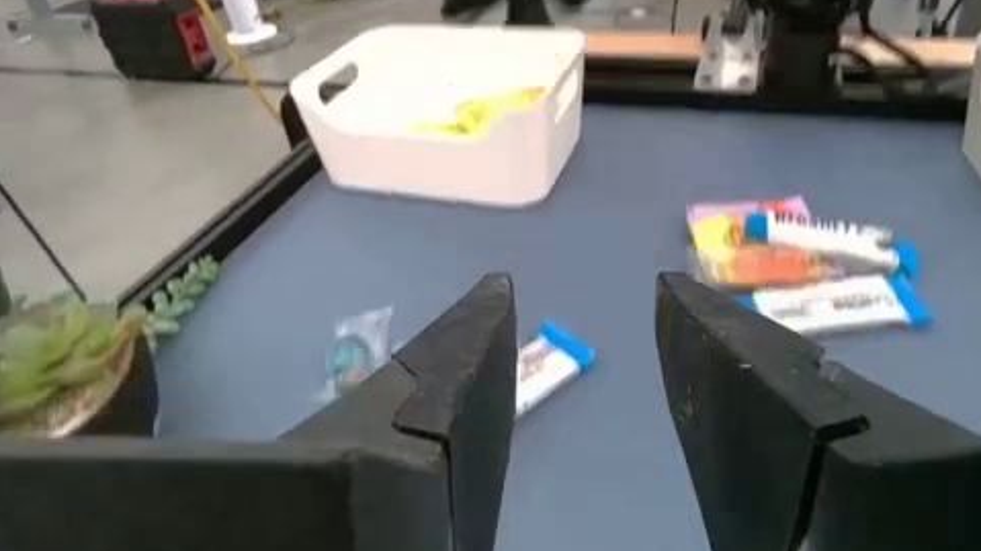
The gripper is lined up with the plant at (x=52, y=355) once it moves 20.4 centimetres to the left and 9.5 centimetres down.
The distance between the lens and the plant at (x=52, y=355) is 26.7 centimetres.
